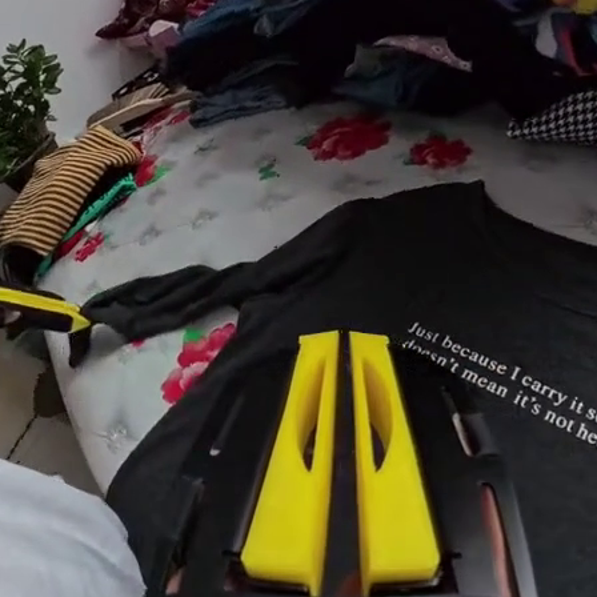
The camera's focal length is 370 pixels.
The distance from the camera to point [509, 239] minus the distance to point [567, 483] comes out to 158 mm.
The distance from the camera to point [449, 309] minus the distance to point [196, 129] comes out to -589 mm.
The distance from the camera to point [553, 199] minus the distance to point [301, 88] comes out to -357 mm.
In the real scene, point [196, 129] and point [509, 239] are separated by 850 mm, point to point.
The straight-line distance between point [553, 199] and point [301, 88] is 576 mm.
